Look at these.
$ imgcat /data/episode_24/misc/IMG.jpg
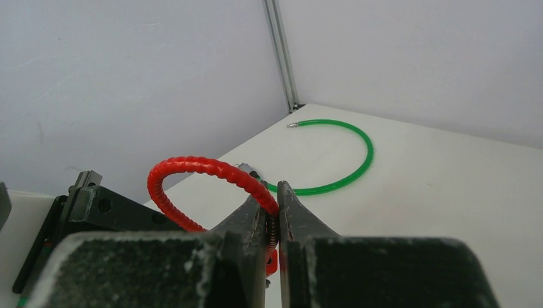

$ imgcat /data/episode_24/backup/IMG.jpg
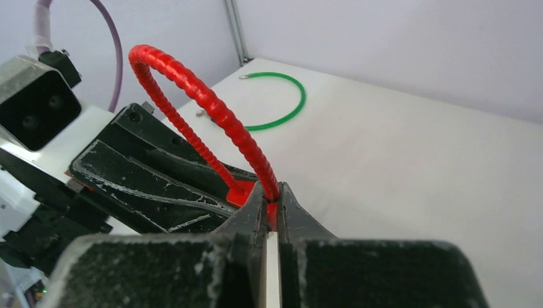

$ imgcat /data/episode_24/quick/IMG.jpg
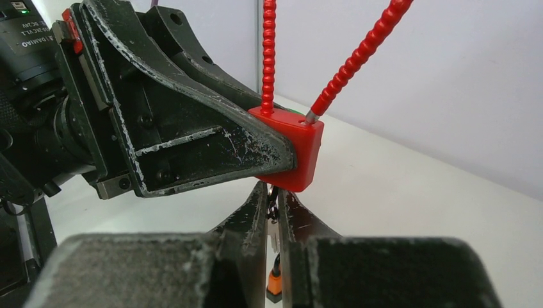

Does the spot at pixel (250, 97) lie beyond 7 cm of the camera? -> Yes.
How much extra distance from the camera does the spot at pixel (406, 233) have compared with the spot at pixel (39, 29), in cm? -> 27.0 cm.
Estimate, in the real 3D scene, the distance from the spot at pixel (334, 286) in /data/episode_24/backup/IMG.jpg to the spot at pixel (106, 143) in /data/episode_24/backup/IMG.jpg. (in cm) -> 18.6 cm.
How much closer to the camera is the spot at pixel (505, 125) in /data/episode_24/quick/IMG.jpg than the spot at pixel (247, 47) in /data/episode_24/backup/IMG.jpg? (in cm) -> 47.6 cm.
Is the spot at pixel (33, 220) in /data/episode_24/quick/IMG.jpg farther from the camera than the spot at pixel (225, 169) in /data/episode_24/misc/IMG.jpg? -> Yes.
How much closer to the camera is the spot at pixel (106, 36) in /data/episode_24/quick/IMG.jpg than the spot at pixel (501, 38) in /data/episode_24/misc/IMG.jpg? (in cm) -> 31.7 cm.
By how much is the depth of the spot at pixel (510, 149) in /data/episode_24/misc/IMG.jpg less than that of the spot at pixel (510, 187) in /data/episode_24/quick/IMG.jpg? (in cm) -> 7.9 cm.
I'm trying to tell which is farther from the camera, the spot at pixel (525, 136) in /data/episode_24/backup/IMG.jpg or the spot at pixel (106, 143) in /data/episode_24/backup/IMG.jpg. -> The spot at pixel (525, 136) in /data/episode_24/backup/IMG.jpg.
